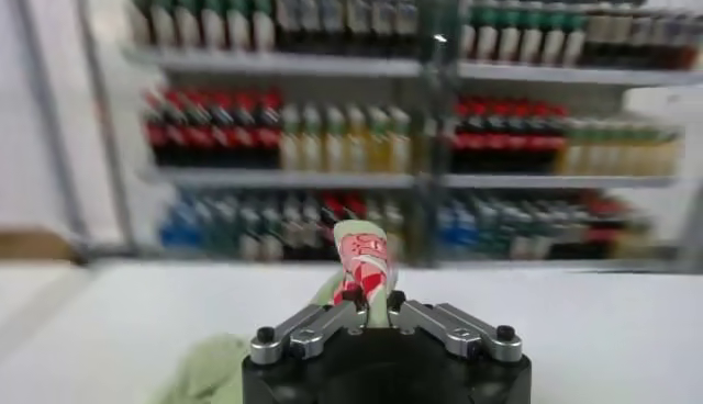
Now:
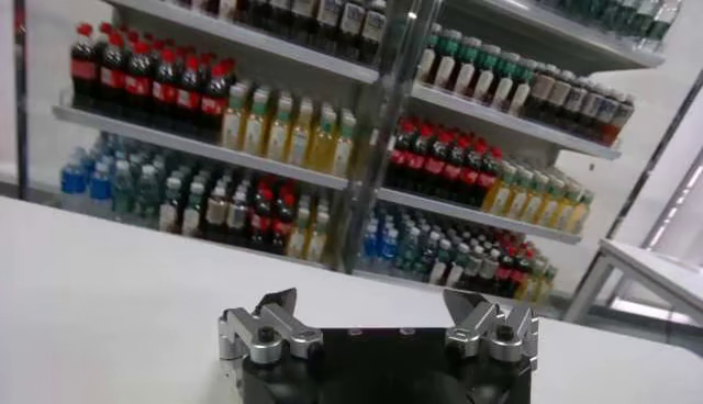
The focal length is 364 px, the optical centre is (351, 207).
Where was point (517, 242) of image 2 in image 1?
[602, 198]
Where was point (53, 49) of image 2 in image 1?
[124, 122]
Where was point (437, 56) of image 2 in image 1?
[475, 29]
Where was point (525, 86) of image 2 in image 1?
[577, 33]
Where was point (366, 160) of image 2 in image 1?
[425, 152]
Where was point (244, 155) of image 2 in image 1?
[307, 175]
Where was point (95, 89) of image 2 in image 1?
[169, 149]
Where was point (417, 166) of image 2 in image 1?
[479, 145]
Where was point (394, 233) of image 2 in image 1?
[469, 217]
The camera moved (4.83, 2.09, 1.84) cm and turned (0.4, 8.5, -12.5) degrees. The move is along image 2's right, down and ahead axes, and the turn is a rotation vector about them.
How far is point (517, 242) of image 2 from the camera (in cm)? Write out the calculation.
In image 1: (602, 198)
Lens distortion: small
With the camera's turn undone = (602, 198) rotated by (-0.4, -8.5, 12.5) degrees = (526, 246)
Shift in x = 526 - 517 = 9 px, too small to triangulate
Depth by eye ≈ 153.6 cm
